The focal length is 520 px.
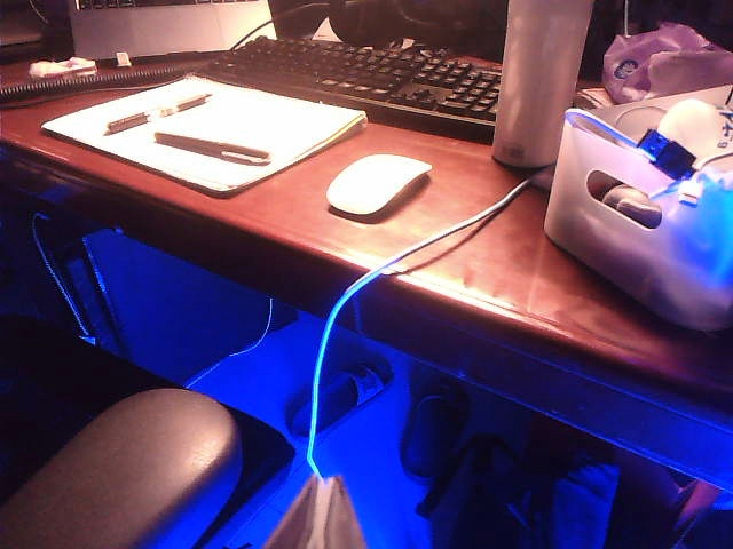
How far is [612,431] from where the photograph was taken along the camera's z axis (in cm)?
30.6

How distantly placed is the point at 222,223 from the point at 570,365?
278 millimetres

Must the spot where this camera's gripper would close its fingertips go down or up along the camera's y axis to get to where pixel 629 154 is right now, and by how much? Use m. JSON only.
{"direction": "up", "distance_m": 0.106}

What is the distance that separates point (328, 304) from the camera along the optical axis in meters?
0.392

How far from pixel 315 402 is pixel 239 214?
0.535ft

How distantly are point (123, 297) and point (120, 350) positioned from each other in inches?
4.87

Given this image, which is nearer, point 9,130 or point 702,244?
point 702,244

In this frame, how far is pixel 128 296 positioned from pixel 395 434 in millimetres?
642

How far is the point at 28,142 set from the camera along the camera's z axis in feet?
1.803

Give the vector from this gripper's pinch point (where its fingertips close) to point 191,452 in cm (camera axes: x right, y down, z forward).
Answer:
(-9.7, 6.4, 20.6)

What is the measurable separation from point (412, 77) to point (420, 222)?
12.13 inches

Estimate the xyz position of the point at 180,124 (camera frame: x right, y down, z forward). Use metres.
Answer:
(-0.215, -0.167, 0.573)

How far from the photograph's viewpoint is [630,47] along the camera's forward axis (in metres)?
0.583

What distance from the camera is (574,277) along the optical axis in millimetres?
350

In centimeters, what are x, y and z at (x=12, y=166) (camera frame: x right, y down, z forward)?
(-39.5, -11.9, 56.6)

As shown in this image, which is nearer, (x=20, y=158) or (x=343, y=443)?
(x=20, y=158)

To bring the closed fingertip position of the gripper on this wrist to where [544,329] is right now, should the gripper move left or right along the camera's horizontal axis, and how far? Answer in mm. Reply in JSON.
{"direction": "right", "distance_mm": 109}

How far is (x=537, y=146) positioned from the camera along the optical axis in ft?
1.583

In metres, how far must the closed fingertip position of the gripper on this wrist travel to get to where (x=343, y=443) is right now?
1.127

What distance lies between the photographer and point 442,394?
1229mm

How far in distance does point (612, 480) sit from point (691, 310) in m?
0.523

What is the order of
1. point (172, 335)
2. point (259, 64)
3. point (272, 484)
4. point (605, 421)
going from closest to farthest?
point (605, 421)
point (272, 484)
point (259, 64)
point (172, 335)

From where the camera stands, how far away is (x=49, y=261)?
35.47 inches

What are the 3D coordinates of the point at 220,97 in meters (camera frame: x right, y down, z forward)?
(-0.192, -0.220, 0.643)

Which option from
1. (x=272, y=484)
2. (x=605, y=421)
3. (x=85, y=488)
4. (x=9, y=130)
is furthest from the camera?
(x=9, y=130)

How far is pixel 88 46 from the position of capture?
2.662 ft

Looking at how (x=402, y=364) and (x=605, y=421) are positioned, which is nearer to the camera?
(x=605, y=421)
